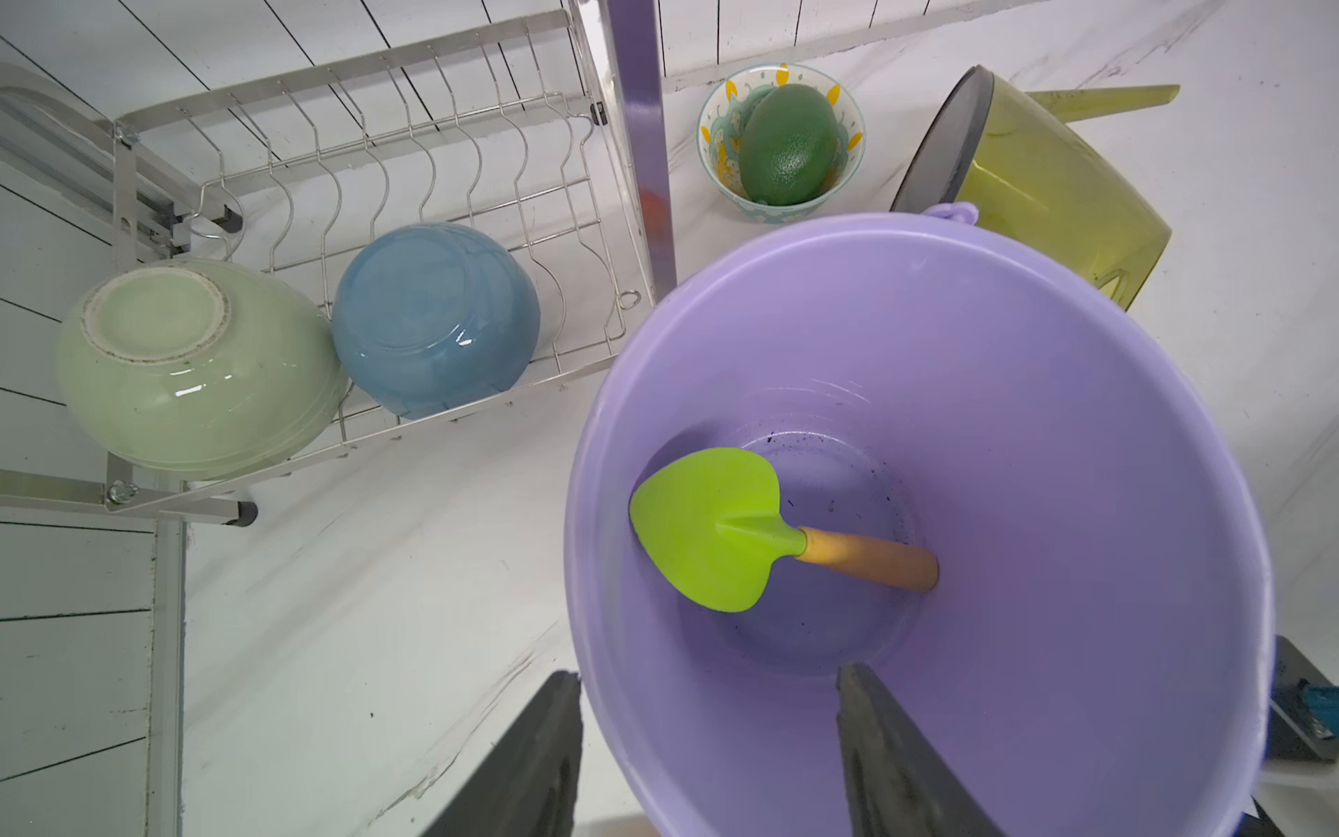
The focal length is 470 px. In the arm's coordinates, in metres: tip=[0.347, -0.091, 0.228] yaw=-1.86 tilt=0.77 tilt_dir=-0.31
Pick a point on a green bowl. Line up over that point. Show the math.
Green bowl: pixel (196, 370)
Spot straight below the gripper: (688, 610)
Gap right in the picture: about -0.228 m
Gap up in the picture: about 0.105 m
Picture right, in the arm's axes = (cos(yaw), sin(yaw)) = (cos(-1.86), sin(-1.86)) = (-0.285, -0.958)
Picture up, in the arm's axes = (-sin(yaw), cos(yaw)) = (0.958, -0.285)
Move = gap right * picture right + gap up * picture up = -0.228 * (-0.285, -0.958) + 0.105 * (0.958, -0.285) = (0.166, 0.188) m
Goal = tip + move = (0.347, -0.091) + (0.166, 0.188) = (0.513, 0.097) m
Length of the move = sqrt(0.166^2 + 0.188^2) = 0.251 m
Lined up already (within 0.02 m)? 0.251 >= 0.02, so no
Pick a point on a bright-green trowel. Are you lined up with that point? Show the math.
Bright-green trowel: pixel (706, 529)
Spot straight below the gripper: (688, 610)
Gap right in the picture: about 0.008 m
Gap up in the picture: about 0.038 m
Picture right, in the arm's axes = (cos(yaw), sin(yaw)) = (cos(-1.86), sin(-1.86)) = (-0.285, -0.958)
Picture up, in the arm's axes = (-sin(yaw), cos(yaw)) = (0.958, -0.285)
Move = gap right * picture right + gap up * picture up = 0.008 * (-0.285, -0.958) + 0.038 * (0.958, -0.285) = (0.034, -0.018) m
Goal = tip + move = (0.347, -0.091) + (0.034, -0.018) = (0.381, -0.109) m
Length of the move = sqrt(0.034^2 + (-0.018)^2) = 0.038 m
Lined up (within 0.02 m)? 0.038 >= 0.02, so no
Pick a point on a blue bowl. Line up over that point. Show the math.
Blue bowl: pixel (434, 319)
Spot straight below the gripper: (688, 610)
Gap right in the picture: about -0.135 m
Gap up in the picture: about 0.140 m
Picture right, in the arm's axes = (cos(yaw), sin(yaw)) = (cos(-1.86), sin(-1.86)) = (-0.285, -0.958)
Picture up, in the arm's axes = (-sin(yaw), cos(yaw)) = (0.958, -0.285)
Move = gap right * picture right + gap up * picture up = -0.135 * (-0.285, -0.958) + 0.140 * (0.958, -0.285) = (0.173, 0.089) m
Goal = tip + move = (0.347, -0.091) + (0.173, 0.089) = (0.520, -0.002) m
Length of the move = sqrt(0.173^2 + 0.089^2) = 0.195 m
Lined up already (within 0.02 m)? 0.195 >= 0.02, so no
